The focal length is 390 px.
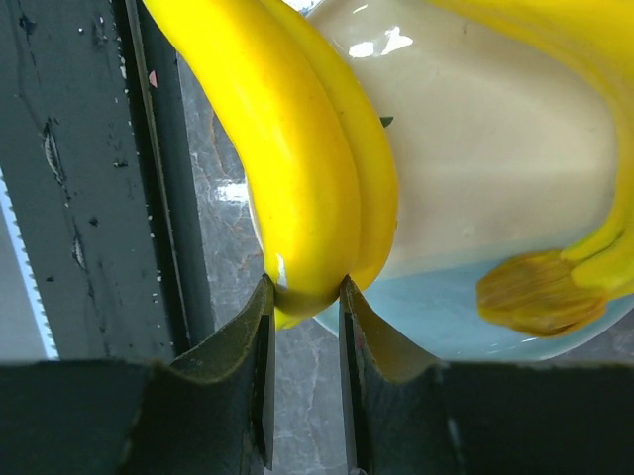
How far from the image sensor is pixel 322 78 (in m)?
0.14

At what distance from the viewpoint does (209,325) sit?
27.7 cm

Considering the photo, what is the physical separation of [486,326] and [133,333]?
0.25 m

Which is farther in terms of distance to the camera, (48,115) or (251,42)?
(48,115)

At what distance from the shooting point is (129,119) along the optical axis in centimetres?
23.7

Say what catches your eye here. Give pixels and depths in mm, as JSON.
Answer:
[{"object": "lower-centre plate", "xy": [475, 148], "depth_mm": 184}]

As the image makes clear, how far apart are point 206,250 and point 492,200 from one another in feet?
0.57

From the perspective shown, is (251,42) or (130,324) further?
(130,324)

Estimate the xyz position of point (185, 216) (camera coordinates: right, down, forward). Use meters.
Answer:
(-0.085, -0.015, 0.254)

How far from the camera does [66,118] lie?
0.24m

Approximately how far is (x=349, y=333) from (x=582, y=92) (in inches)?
5.97

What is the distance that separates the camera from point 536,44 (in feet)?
0.54

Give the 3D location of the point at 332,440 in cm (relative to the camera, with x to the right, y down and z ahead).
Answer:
(1.2, 14.7, 27.9)

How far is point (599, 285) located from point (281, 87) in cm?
13.7

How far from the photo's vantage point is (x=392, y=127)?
0.19 metres

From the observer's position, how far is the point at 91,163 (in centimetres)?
25.2

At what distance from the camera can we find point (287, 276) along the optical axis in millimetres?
132

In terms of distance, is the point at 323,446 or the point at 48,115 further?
the point at 323,446
